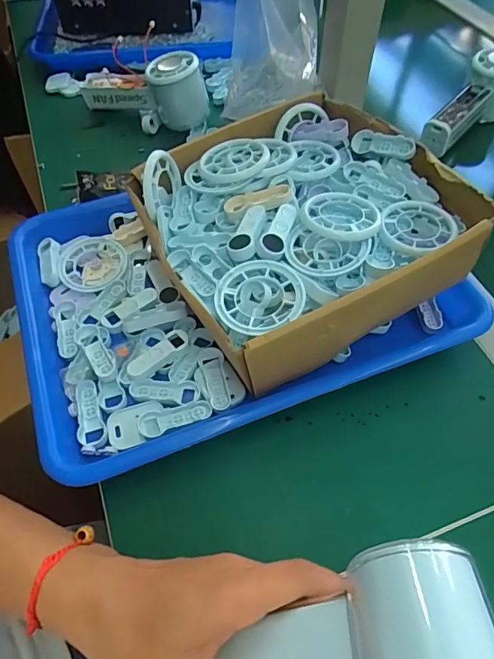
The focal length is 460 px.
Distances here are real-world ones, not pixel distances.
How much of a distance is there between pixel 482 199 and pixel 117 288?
28.2 centimetres

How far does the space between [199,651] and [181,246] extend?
0.24m

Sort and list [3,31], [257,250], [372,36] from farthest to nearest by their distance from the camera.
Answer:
1. [3,31]
2. [372,36]
3. [257,250]

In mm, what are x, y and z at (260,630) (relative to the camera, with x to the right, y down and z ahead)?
(6, 139, 211)

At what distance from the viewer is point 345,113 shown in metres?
0.38

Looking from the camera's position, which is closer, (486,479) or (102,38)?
(486,479)

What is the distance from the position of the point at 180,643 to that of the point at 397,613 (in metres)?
0.09

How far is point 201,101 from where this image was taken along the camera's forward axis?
1.641 feet

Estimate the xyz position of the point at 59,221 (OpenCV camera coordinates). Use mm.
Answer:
(-168, -97, 415)

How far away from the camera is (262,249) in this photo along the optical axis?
0.31 meters

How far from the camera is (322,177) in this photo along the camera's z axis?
35.9 cm

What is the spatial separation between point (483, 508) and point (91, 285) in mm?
335

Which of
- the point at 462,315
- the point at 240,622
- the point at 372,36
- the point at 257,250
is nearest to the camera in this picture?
the point at 240,622

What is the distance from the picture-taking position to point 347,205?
33.8 centimetres

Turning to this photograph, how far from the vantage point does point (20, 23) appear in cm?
82.4

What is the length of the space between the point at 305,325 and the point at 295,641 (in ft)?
0.52

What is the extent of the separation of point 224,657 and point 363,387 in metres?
0.19

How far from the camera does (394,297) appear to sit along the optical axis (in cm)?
30.1

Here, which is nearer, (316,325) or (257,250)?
(316,325)

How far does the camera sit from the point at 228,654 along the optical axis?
0.686 feet

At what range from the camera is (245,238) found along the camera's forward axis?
31.6 cm

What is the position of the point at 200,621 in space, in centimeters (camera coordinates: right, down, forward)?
(-2.0, 12.8, 20.1)

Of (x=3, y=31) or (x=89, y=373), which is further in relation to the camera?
(x=3, y=31)
